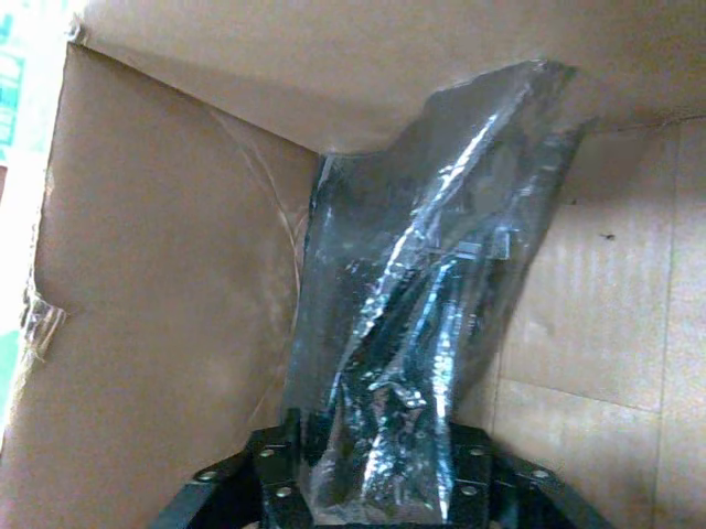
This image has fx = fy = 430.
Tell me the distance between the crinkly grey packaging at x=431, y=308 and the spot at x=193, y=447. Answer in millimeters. 128
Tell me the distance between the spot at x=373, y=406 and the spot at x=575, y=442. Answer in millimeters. 75
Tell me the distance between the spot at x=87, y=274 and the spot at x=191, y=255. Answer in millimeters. 43
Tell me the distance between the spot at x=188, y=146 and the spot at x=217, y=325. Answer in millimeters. 84
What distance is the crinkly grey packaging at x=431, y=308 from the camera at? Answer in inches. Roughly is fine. 6
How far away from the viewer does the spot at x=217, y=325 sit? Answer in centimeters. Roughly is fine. 21
